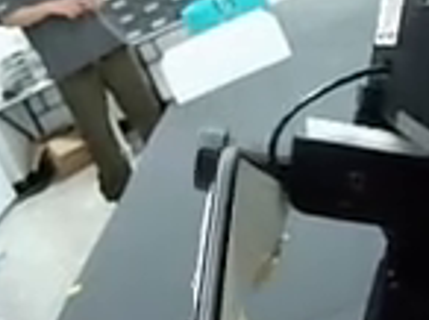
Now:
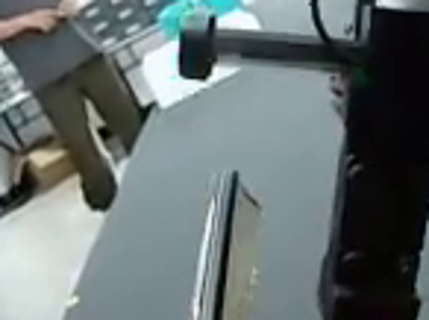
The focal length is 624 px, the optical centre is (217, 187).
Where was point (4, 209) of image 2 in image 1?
[20, 196]
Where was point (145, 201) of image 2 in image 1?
[150, 200]
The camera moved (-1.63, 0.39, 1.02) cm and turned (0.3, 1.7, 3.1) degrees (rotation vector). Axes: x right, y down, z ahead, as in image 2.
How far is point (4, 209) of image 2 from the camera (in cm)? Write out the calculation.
Same point in image 1: (20, 196)
Lens distortion: too large to triangulate
Estimated depth: about 540.7 cm
